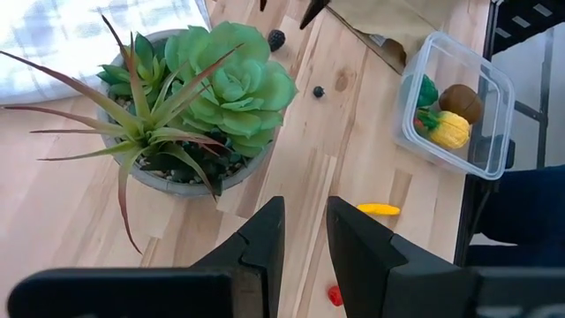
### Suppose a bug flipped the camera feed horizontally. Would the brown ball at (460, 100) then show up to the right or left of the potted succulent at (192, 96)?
left

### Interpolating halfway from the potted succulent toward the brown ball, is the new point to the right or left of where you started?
right

